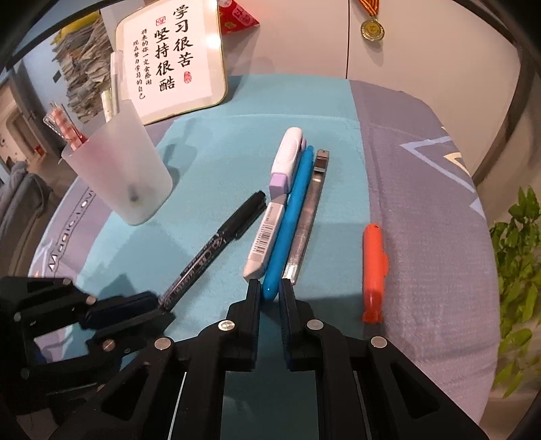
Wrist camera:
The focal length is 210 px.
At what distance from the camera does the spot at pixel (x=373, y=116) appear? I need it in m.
0.220 m

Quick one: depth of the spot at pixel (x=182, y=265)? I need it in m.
0.144 m

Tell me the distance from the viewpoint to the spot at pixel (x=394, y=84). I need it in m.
0.382 m

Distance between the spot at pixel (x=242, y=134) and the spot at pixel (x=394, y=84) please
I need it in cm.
49.7 cm

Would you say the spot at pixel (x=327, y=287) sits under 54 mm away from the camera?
No

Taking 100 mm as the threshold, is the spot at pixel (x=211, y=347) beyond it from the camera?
No

